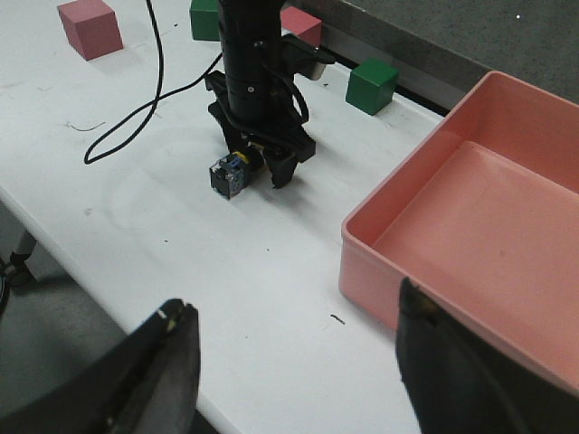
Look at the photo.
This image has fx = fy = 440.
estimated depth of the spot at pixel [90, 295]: 43 centimetres
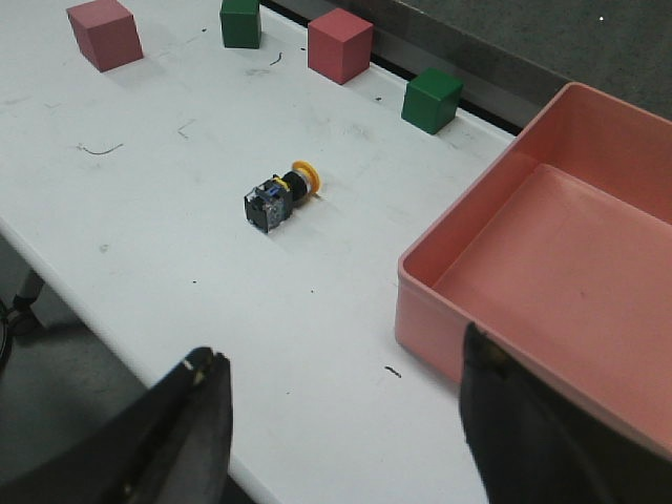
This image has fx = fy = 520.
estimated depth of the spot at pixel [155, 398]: 9 centimetres
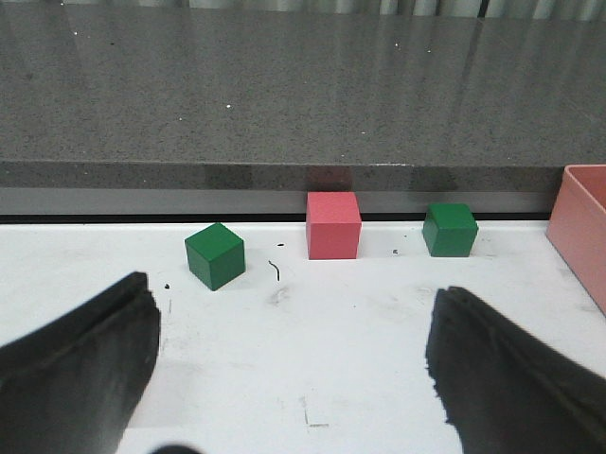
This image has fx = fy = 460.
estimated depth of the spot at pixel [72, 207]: 60 centimetres
